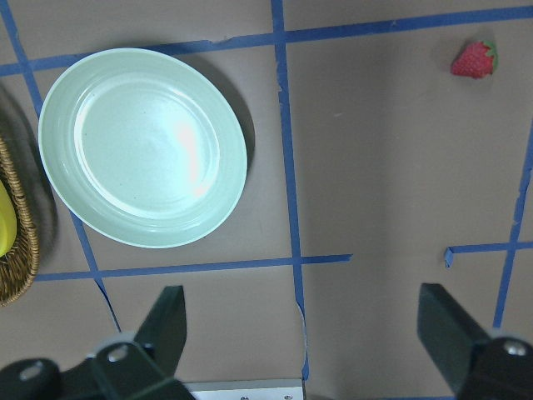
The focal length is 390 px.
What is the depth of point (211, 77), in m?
0.36
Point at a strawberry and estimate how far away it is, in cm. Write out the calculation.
Position in the image: (476, 62)
Edges: (474, 42), (474, 77)
Size in the image = 77 − 42 = 35 px
True size ≈ 2.8 cm
Depth = focal length × true size / size in the image = 390 × 2.8 / 35 = 31.2 cm
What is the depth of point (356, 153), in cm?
38.5
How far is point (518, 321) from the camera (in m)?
0.47
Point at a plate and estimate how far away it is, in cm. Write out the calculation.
Position in the image: (143, 149)
Edges: (66, 71), (219, 224)
Size in the image = √((219 − 66)² + (224 − 71)²) = 216 px
True size ≈ 19.4 cm
Depth = focal length × true size / size in the image = 390 × 19.4 / 216 = 35.0 cm
